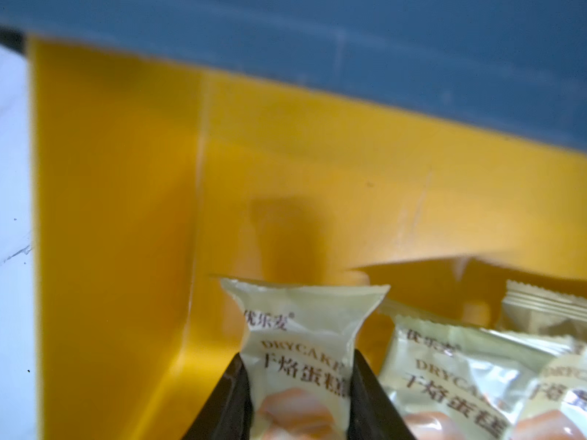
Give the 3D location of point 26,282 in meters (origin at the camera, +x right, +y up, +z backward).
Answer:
(-0.299, -0.066, -0.269)

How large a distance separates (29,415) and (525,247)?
19.72 inches

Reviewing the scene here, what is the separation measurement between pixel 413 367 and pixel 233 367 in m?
0.072

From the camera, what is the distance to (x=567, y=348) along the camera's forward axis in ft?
0.325

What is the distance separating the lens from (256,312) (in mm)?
82

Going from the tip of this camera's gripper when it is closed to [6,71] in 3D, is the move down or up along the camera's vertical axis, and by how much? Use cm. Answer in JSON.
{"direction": "up", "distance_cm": 19.2}

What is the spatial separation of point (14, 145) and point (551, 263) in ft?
1.448

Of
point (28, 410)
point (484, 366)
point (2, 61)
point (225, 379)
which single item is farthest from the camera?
point (28, 410)

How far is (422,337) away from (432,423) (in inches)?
1.21

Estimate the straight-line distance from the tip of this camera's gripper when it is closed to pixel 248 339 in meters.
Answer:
0.024

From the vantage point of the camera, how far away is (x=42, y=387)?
0.065m

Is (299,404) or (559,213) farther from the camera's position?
(559,213)

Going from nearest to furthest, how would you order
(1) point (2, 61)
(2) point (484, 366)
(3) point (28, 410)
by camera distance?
(2) point (484, 366) < (1) point (2, 61) < (3) point (28, 410)

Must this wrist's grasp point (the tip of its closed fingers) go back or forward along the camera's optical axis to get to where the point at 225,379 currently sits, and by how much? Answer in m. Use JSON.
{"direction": "back", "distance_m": 0.018}

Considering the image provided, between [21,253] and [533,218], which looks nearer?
[533,218]

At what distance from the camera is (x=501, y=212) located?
10.6 cm

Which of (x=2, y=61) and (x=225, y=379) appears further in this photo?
(x=2, y=61)

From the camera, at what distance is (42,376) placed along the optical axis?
6.4 cm

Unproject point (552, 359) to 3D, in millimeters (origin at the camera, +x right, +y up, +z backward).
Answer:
(101, -51, -98)

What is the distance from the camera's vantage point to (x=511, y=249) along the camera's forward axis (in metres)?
0.112

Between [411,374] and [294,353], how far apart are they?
0.186ft

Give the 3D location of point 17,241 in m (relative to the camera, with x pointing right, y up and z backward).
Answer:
(-0.305, -0.022, -0.264)

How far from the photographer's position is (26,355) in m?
0.279

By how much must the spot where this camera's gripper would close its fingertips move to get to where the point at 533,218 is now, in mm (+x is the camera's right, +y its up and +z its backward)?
(102, 51, -10)

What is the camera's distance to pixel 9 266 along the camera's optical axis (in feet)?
0.878

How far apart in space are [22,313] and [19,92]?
0.742ft

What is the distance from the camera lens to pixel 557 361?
0.099 m
